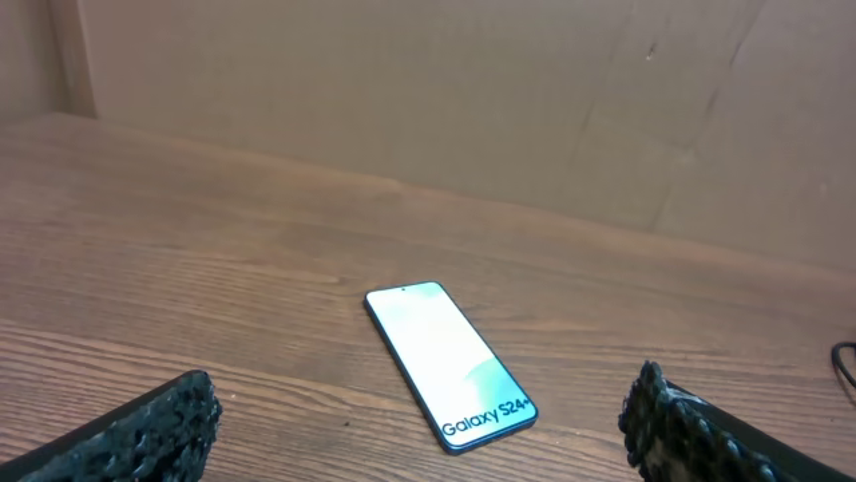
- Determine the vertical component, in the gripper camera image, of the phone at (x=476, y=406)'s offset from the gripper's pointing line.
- Down by 15.6 cm.
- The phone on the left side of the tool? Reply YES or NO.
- NO.
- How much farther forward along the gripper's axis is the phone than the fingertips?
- 14.3 cm.
